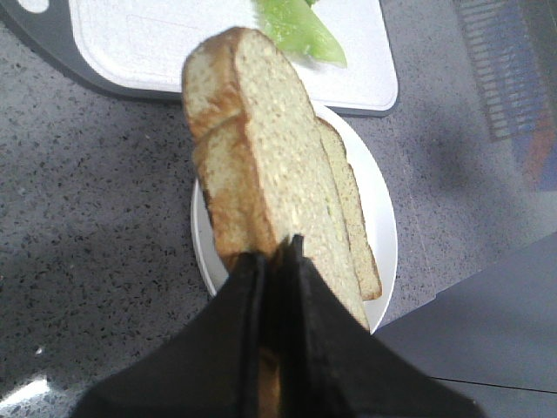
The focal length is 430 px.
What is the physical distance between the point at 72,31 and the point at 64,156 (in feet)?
0.225

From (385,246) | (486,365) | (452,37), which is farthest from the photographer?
(486,365)

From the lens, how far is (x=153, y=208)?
24.5 cm

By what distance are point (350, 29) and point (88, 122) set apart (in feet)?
0.871

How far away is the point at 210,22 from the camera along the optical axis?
0.967 ft

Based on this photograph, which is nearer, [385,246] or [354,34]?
[385,246]

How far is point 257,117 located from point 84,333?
15.0cm

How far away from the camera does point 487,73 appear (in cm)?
60.1

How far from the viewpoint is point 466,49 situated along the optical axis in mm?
572

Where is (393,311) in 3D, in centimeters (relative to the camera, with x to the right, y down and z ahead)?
(9.7, 10.3, 36.2)

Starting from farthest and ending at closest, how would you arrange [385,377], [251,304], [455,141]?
[455,141], [251,304], [385,377]

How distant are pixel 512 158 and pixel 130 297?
1.803ft

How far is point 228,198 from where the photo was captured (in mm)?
122

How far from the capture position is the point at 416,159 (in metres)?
0.436

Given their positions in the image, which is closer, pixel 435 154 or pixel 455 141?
pixel 435 154

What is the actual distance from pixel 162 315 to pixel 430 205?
0.299 metres

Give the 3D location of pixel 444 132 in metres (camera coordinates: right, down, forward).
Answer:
(0.187, -0.064, 0.485)

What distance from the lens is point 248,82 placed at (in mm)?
130

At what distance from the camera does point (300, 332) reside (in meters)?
0.086

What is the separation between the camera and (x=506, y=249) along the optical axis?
0.516 meters

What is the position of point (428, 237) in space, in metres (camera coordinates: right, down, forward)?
(0.146, 0.046, 0.418)

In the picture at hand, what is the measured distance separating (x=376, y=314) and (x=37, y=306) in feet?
0.720

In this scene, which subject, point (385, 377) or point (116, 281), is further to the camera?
point (116, 281)
